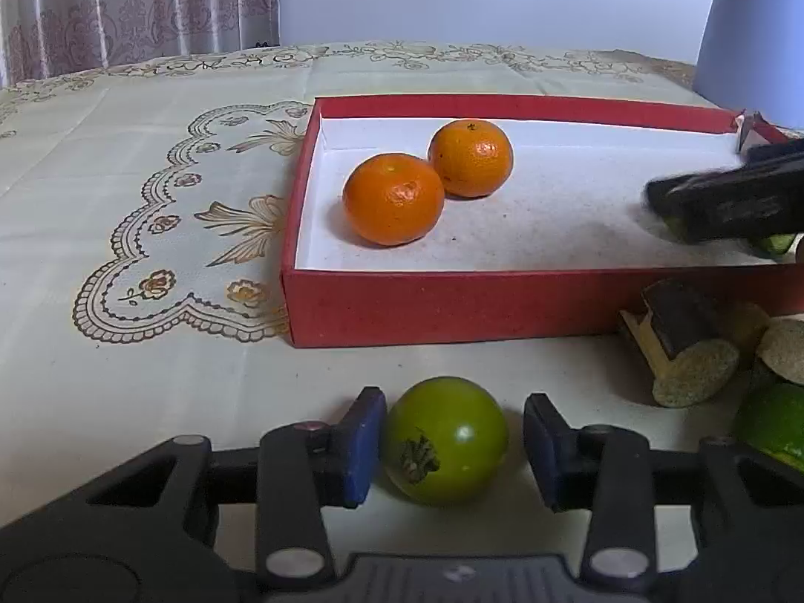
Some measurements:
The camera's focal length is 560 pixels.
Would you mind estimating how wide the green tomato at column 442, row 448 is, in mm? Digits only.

31

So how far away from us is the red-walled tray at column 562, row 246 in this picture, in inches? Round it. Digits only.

10

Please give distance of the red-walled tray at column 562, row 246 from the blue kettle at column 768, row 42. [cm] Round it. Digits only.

41

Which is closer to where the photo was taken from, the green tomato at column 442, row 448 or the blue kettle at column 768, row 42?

green tomato

